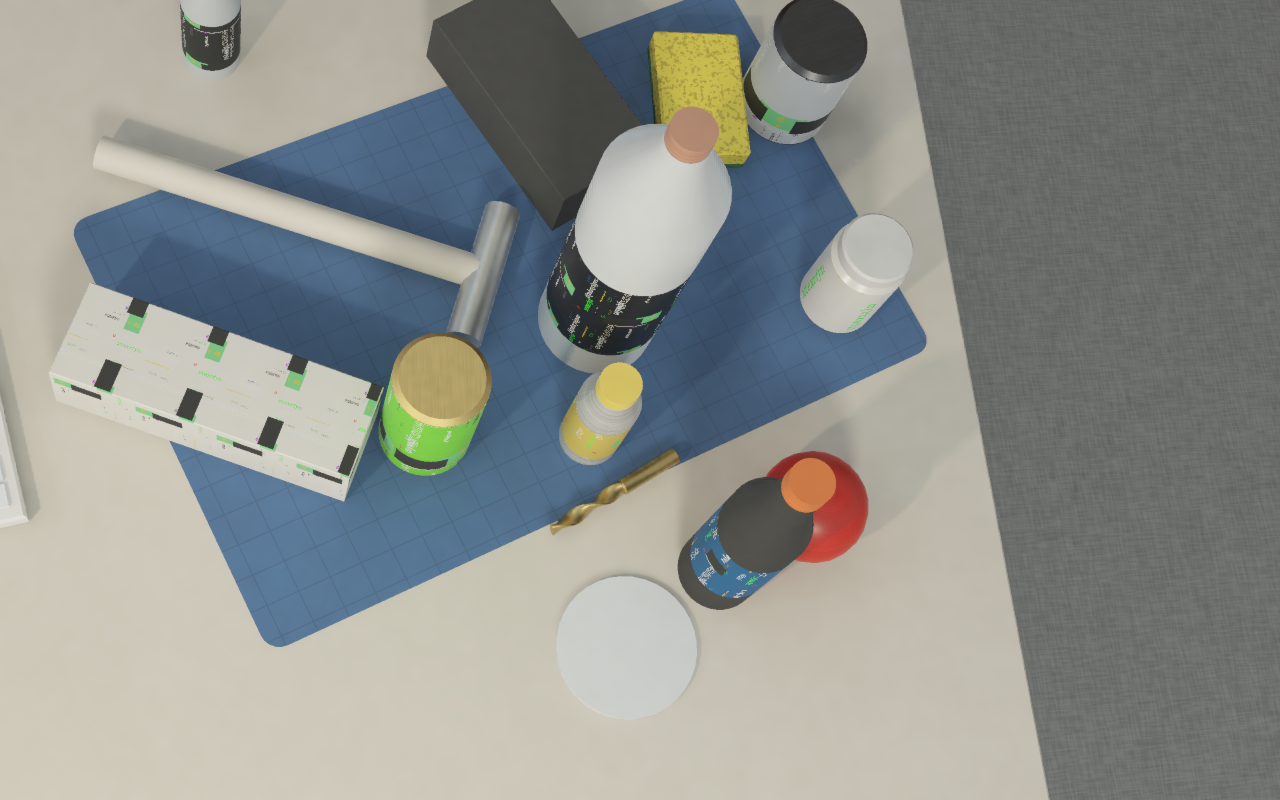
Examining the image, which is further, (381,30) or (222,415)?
(381,30)

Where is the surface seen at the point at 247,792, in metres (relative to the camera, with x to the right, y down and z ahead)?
(-0.260, 0.260, 1.187)

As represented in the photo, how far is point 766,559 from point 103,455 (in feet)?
1.522

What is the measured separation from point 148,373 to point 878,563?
0.543 meters

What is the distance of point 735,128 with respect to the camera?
140.0 centimetres

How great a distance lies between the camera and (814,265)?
1360 mm

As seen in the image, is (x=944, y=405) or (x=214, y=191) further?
(x=944, y=405)

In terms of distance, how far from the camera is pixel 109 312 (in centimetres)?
121.0

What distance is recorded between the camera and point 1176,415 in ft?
7.311

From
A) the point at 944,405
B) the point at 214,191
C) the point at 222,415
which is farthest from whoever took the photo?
the point at 944,405

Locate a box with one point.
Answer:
(531, 96)

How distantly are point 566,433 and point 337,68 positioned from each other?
1.120ft

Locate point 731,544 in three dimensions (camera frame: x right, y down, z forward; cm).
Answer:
(6.0, 9.5, 117.5)

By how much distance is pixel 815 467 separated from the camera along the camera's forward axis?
3.601 ft

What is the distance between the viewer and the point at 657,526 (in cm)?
130.8

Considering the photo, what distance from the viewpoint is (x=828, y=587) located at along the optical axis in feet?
4.335

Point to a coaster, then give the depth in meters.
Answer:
[626, 647], 1.270 meters

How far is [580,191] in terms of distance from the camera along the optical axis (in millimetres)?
1320

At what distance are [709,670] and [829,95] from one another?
441mm
